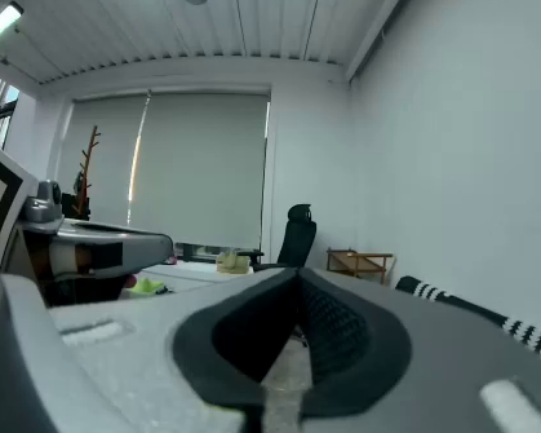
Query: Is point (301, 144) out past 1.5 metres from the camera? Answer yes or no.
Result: Yes.
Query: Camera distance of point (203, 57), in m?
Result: 2.092 metres.
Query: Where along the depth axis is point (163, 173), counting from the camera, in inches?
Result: 91.4 inches.
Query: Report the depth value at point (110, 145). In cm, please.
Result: 238.6 centimetres.
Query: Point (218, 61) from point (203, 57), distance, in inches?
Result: 10.2 inches.
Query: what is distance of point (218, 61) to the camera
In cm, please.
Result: 208.0 centimetres.
